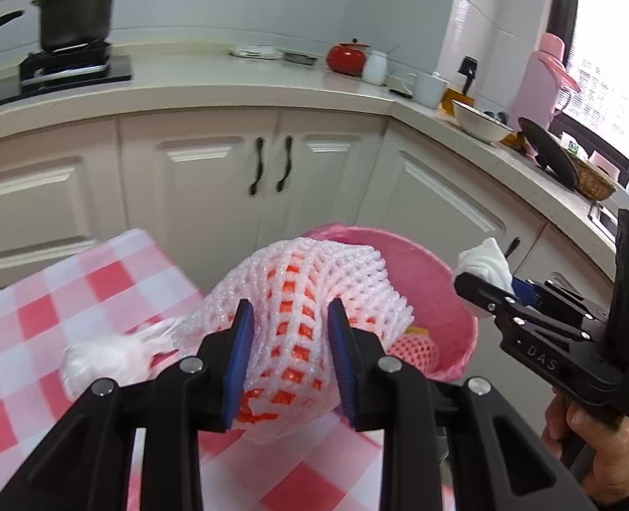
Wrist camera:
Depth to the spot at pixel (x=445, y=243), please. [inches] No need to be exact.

25in

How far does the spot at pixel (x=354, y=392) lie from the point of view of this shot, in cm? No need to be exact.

8cm

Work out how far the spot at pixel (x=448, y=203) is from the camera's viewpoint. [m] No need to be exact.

0.60m

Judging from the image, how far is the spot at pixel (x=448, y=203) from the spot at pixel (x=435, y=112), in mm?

259mm

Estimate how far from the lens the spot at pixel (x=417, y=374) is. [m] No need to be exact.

0.08m

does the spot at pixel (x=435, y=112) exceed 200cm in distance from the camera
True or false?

false

